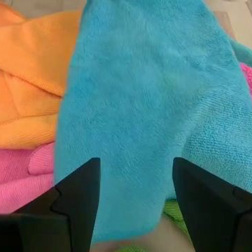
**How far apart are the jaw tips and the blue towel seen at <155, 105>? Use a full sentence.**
The Euclidean distance from the gripper fingertips to the blue towel seen at <155, 105> is 0.11 m.

